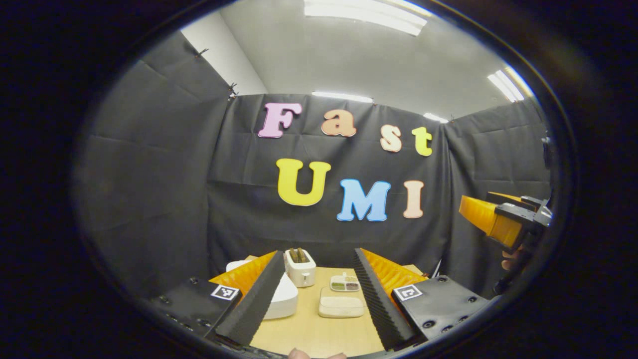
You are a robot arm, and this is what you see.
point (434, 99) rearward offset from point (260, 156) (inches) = 32.6
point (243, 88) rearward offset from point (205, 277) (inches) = 45.3
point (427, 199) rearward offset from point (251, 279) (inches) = 32.0
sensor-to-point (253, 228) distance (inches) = 39.1
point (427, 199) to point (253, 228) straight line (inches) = 48.5
